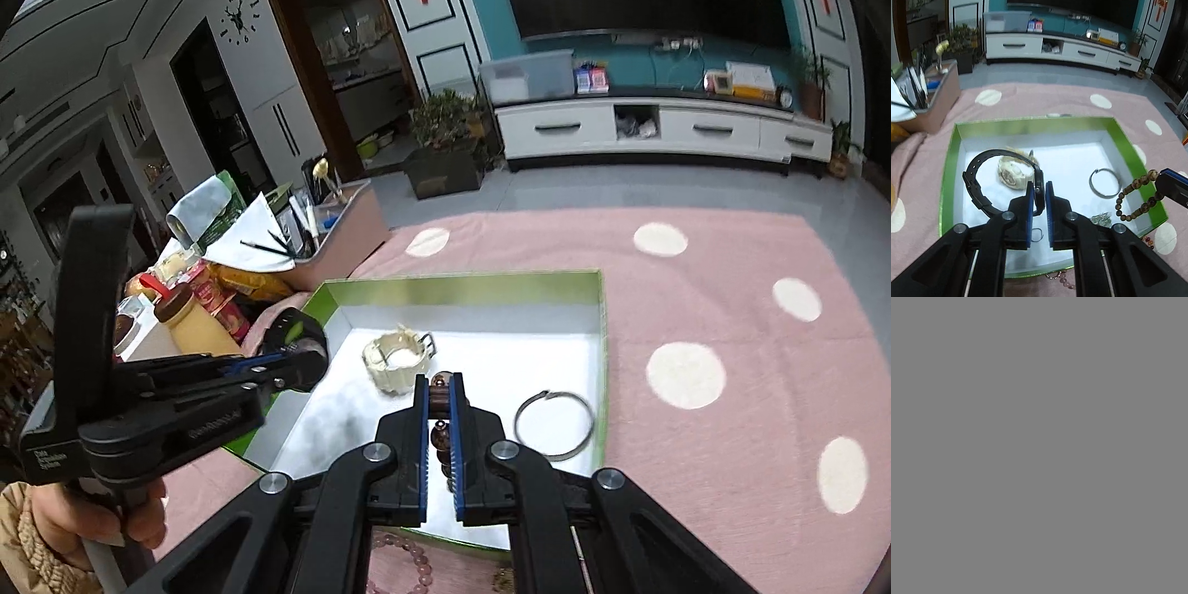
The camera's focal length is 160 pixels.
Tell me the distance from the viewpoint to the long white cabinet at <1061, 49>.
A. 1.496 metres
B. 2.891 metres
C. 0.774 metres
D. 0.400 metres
A
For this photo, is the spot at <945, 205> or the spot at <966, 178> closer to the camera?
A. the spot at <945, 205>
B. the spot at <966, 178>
B
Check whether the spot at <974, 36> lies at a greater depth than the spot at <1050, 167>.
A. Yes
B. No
A
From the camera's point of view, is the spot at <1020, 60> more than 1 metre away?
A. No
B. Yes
B
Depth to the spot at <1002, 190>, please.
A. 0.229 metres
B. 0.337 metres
A
